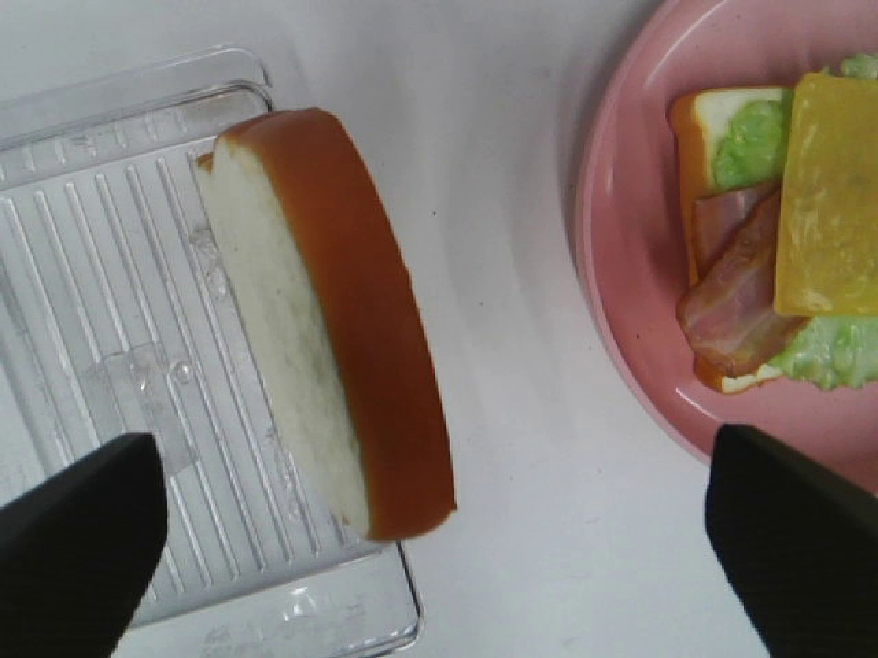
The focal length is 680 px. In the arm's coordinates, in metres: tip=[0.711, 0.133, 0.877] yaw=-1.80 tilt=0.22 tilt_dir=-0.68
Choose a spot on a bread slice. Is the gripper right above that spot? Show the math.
Bread slice: at (312, 261)
Spot straight below the gripper: (428, 446)
Error right in the image ≈ -0.022 m
Error up in the image ≈ 0.037 m
Image right, in the arm's axes = (cos(yaw), sin(yaw)) = (cos(-1.80), sin(-1.80)) = (-0.227, -0.974)
Image up, in the arm's axes = (-sin(yaw), cos(yaw)) = (0.974, -0.227)
Move = error right × image right + error up × image up = -0.022 × (-0.227, -0.974) + 0.037 × (0.974, -0.227) = (0.041, 0.013) m
New position = tip + move = (0.711, 0.133) + (0.041, 0.013) = (0.752, 0.146) m
Length of the move = √(0.041² + 0.013²) = 0.043 m
Lined up (within 0.02 m)? 0.043 ≥ 0.02, so no
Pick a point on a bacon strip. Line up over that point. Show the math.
Bacon strip: at (733, 328)
Spot straight below the gripper: (428, 446)
Error right in the image ≈ 0.115 m
Error up in the image ≈ 0.004 m
Image right, in the arm's axes = (cos(yaw), sin(yaw)) = (cos(-1.80), sin(-1.80)) = (-0.227, -0.974)
Image up, in the arm's axes = (-sin(yaw), cos(yaw)) = (0.974, -0.227)
Move = error right × image right + error up × image up = 0.115 × (-0.227, -0.974) + 0.004 × (0.974, -0.227) = (-0.022, -0.113) m
New position = tip + move = (0.711, 0.133) + (-0.022, -0.113) = (0.689, 0.020) m
Length of the move = √((-0.022)² + (-0.113)²) = 0.115 m
Already lined up (within 0.02 m)? 0.115 ≥ 0.02, so no
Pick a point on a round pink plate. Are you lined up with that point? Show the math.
Round pink plate: at (700, 44)
Spot straight below the gripper: (428, 446)
Error right in the image ≈ 0.112 m
Error up in the image ≈ 0.104 m
Image right, in the arm's axes = (cos(yaw), sin(yaw)) = (cos(-1.80), sin(-1.80)) = (-0.227, -0.974)
Image up, in the arm's axes = (-sin(yaw), cos(yaw)) = (0.974, -0.227)
Move = error right × image right + error up × image up = 0.112 × (-0.227, -0.974) + 0.104 × (0.974, -0.227) = (0.076, -0.133) m
New position = tip + move = (0.711, 0.133) + (0.076, -0.133) = (0.787, 0.000) m
Length of the move = √(0.076² + (-0.133)²) = 0.153 m
Lined up (within 0.02 m)? 0.153 ≥ 0.02, so no
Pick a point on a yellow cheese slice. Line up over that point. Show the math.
Yellow cheese slice: at (827, 233)
Spot straight below the gripper: (428, 446)
Error right in the image ≈ 0.146 m
Error up in the image ≈ 0.037 m
Image right, in the arm's axes = (cos(yaw), sin(yaw)) = (cos(-1.80), sin(-1.80)) = (-0.227, -0.974)
Image up, in the arm's axes = (-sin(yaw), cos(yaw)) = (0.974, -0.227)
Move = error right × image right + error up × image up = 0.146 × (-0.227, -0.974) + 0.037 × (0.974, -0.227) = (0.003, -0.151) m
New position = tip + move = (0.711, 0.133) + (0.003, -0.151) = (0.714, -0.018) m
Length of the move = √(0.003² + (-0.151)²) = 0.151 m
Already lined up (within 0.02 m)? 0.151 ≥ 0.02, so no
